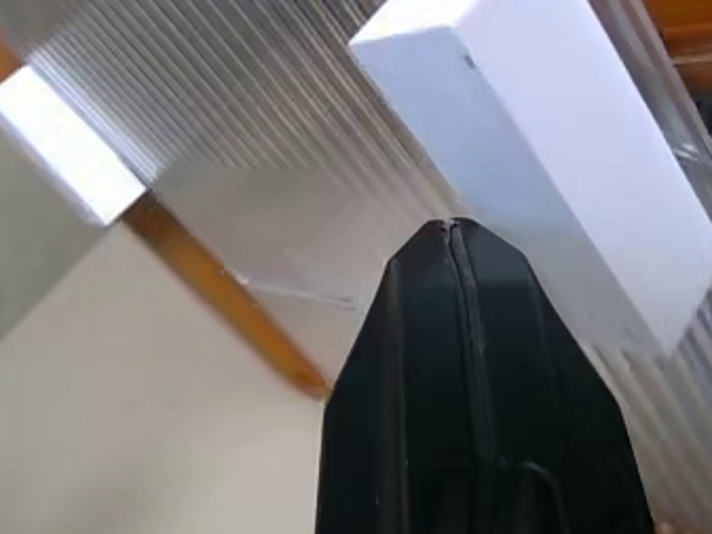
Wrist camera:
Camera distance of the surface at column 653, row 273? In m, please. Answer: about 0.091 meters
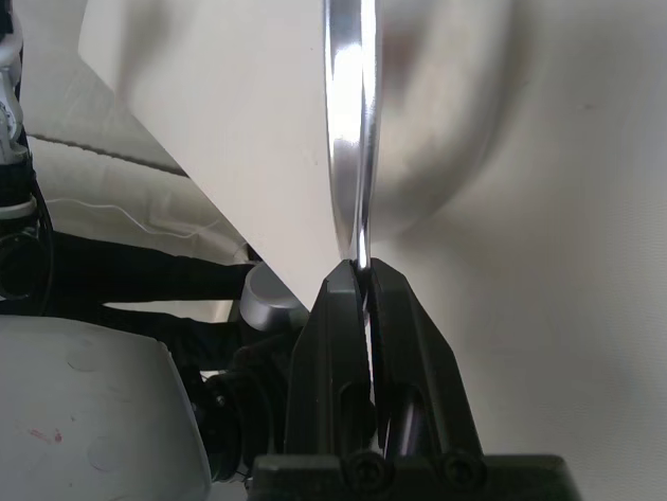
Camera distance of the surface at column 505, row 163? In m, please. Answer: about 0.159 meters
